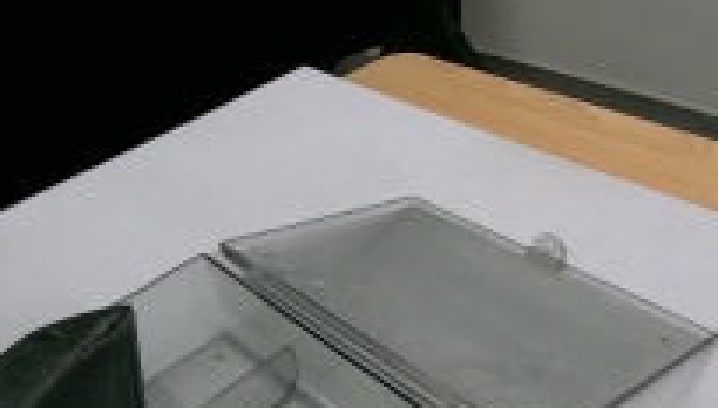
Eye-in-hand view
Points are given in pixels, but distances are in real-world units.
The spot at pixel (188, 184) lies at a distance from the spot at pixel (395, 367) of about 268 millimetres.
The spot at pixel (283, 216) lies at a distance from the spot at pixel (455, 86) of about 210 millimetres.
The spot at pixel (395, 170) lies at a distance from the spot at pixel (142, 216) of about 153 millimetres.
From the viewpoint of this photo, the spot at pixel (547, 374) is 270 millimetres away.
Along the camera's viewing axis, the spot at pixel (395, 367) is 258 millimetres out.
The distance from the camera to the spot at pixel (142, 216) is 467 millimetres.
